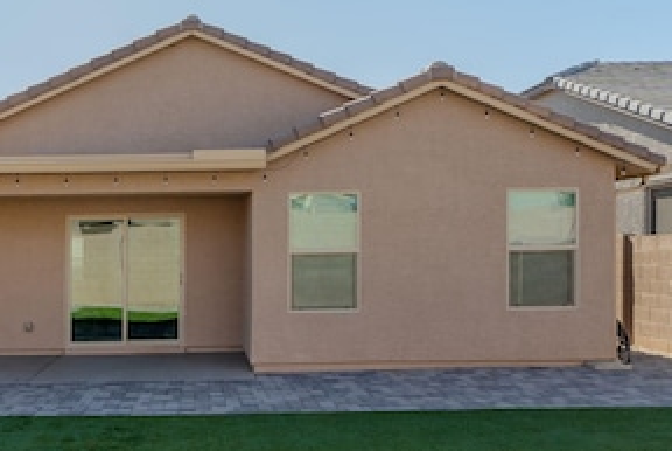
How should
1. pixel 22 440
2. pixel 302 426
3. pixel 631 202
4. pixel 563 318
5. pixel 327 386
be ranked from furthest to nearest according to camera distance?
pixel 631 202 → pixel 563 318 → pixel 327 386 → pixel 302 426 → pixel 22 440

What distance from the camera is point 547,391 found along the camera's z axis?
9.53 m

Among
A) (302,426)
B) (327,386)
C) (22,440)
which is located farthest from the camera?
(327,386)

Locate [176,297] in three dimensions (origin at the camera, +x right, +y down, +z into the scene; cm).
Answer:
(-325, 145, 1172)

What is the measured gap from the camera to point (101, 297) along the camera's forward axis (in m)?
11.4

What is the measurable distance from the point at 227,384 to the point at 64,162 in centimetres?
434

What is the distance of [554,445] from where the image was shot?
706 centimetres

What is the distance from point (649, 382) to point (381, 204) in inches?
187

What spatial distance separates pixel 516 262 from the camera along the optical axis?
11131mm

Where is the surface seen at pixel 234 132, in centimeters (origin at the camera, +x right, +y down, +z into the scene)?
(-216, -191, 1234)

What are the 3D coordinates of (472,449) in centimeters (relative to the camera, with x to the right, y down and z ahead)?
(131, 233, 668)

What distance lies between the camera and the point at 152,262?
11.7 meters

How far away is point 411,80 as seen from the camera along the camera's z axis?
1048cm

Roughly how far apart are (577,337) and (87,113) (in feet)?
32.2

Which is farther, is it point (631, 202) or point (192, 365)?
point (631, 202)

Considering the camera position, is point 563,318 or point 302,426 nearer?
point 302,426

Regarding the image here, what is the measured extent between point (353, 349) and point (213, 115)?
5.49m

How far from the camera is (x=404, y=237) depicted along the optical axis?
10.6 m

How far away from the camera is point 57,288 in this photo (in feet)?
36.6

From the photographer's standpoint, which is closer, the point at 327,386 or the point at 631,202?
the point at 327,386

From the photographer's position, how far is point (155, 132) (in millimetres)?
11928

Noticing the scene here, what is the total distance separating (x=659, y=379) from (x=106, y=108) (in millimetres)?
10630

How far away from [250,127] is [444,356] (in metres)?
5.74
